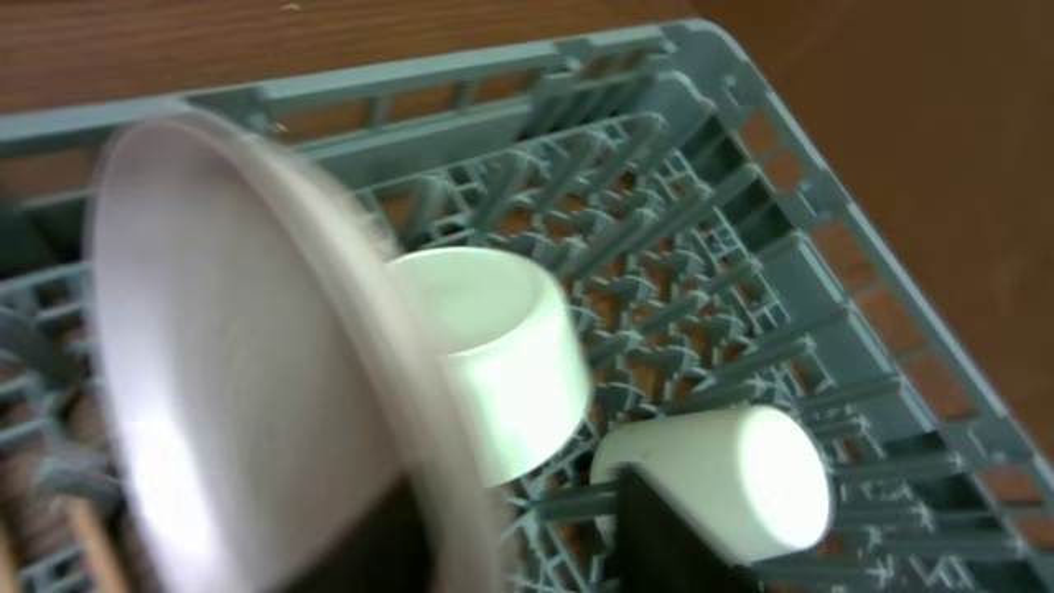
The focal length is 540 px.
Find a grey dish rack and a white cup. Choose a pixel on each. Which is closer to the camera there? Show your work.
Grey dish rack: at (661, 188), depth ~ 42.6 cm
White cup: at (491, 298), depth ~ 21.1 cm
Depths: 21.1 < 42.6
Answer: white cup
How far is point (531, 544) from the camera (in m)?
0.273
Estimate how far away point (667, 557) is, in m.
0.061
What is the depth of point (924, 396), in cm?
37.4
